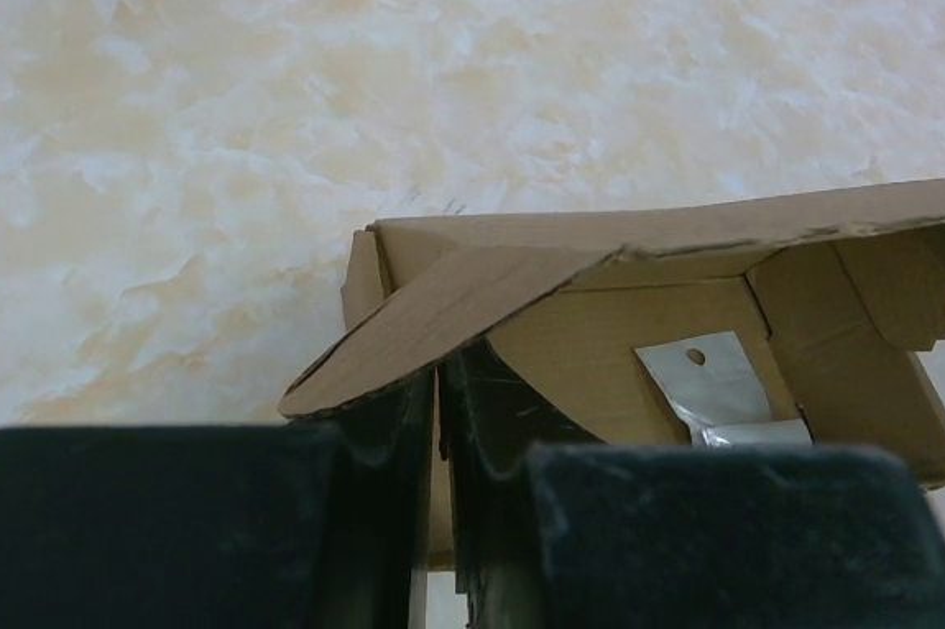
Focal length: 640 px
Q1. What is the lateral distance, with direction, from the gripper tips to the box near 830,283, in centimetres? No need to be exact. Positive means right.
A1. +14

Q2. How far should the end effector advance along its axis to be level with the box near 830,283, in centimetres? No need to be exact.
A2. 6

